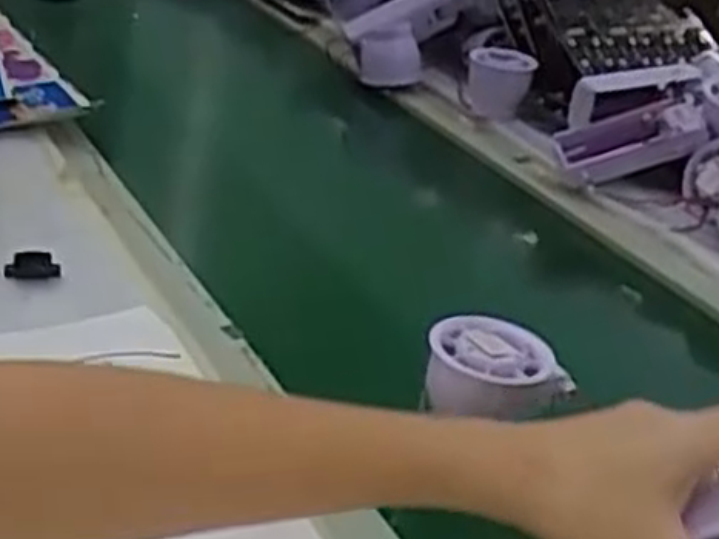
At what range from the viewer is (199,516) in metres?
0.361

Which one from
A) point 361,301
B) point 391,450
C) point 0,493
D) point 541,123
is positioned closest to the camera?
point 0,493

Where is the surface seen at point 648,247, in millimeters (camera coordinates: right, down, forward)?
(201, -16, 791)

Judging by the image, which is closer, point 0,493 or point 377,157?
point 0,493

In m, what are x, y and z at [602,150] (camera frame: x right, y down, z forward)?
(0.182, -0.090, 0.847)

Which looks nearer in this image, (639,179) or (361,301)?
(639,179)

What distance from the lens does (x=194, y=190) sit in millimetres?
1158

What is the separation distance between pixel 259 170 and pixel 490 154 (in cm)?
28.2

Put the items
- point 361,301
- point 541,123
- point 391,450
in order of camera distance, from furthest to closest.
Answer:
point 361,301 → point 541,123 → point 391,450

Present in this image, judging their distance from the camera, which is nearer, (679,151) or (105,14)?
(679,151)

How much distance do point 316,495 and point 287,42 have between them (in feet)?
2.870

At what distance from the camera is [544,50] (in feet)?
3.138

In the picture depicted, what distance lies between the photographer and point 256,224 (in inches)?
46.07

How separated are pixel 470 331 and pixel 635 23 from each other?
0.552m

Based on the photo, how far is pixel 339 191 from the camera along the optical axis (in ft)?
3.675

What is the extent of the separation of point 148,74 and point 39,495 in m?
0.937

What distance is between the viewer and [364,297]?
3.917ft

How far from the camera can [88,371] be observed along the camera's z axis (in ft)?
1.133

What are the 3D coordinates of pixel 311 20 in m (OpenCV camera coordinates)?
(-0.053, -0.272, 1.214)

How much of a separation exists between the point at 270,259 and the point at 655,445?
0.838m

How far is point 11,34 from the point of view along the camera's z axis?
98.5 centimetres

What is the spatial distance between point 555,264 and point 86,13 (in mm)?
639

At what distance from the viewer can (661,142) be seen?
0.830 metres
